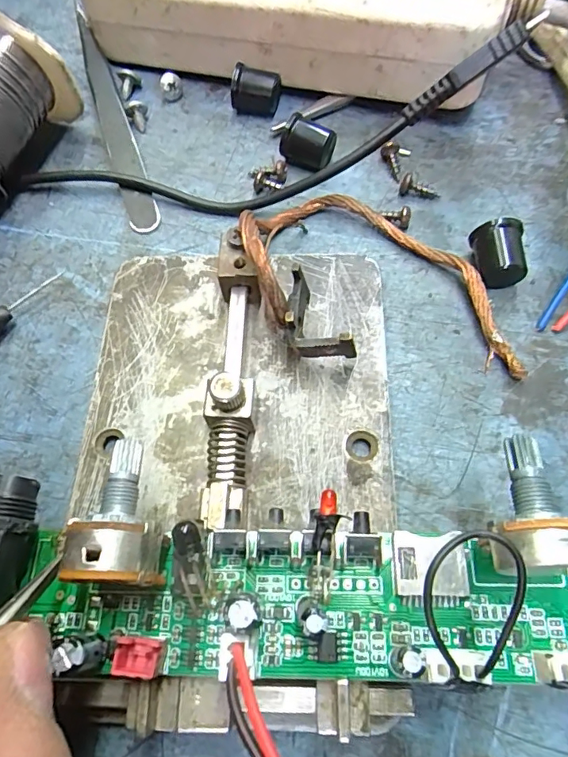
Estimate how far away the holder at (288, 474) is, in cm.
11.8
